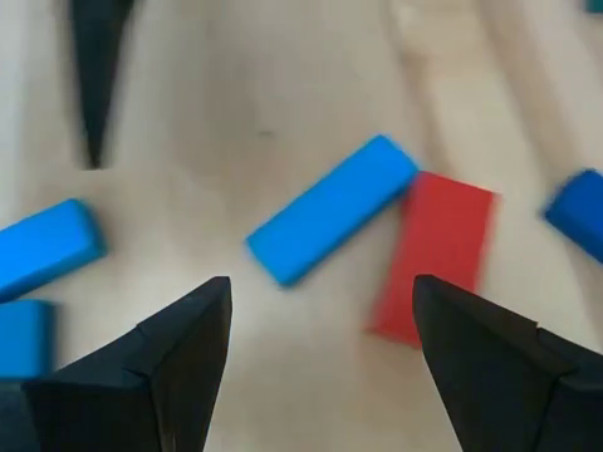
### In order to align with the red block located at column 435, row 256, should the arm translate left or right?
The red block located at column 435, row 256? right.

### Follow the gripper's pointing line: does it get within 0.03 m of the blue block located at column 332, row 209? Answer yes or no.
Yes.

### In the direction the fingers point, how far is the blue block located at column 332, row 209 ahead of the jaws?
6.0 cm ahead.

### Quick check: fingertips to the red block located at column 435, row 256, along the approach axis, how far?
I'd say 3.3 cm.

